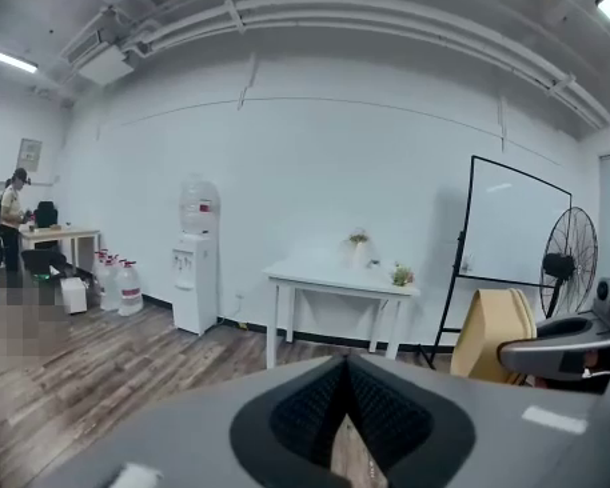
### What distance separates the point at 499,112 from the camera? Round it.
1.3 m

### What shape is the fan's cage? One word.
Round

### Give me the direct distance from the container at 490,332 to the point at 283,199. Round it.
1.7 m

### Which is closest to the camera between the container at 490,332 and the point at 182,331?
the container at 490,332

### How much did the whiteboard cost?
Can't tell from the photo

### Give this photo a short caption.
Gripper's view of a white-walled room

